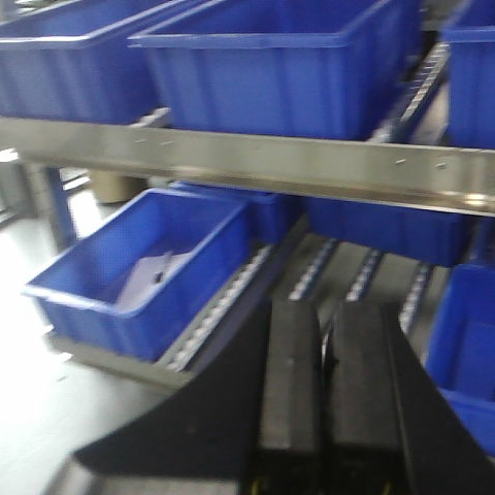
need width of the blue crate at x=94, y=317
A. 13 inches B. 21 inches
B
